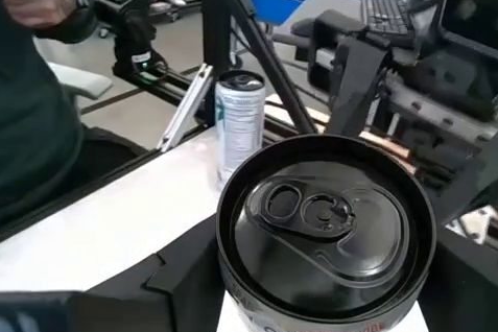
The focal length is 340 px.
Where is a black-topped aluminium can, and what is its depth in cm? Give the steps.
Pixel: (241, 84)
Edges: (217, 128), (262, 128)
Apparent size = 262 - 217 = 45 px
True size ~ 5.3 cm
Depth = focal length * true size / apparent size = 340 * 5.3 / 45 = 40.0 cm
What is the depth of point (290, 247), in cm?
8.6
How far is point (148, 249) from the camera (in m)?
0.38
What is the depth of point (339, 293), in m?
0.08
